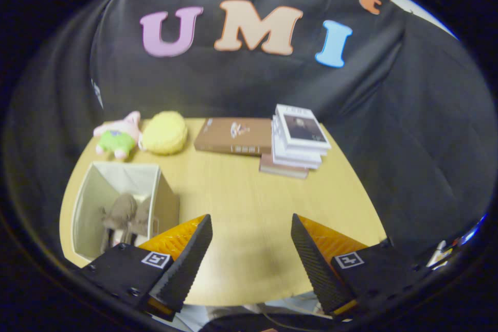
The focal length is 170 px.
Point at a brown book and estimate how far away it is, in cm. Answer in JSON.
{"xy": [239, 136], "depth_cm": 57.5}
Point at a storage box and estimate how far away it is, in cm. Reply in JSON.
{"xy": [143, 173], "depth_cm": 29.8}
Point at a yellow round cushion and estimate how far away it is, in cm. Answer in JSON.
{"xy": [163, 137], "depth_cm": 47.1}
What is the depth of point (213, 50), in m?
0.598
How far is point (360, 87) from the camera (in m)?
0.778
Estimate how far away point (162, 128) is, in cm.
48.4
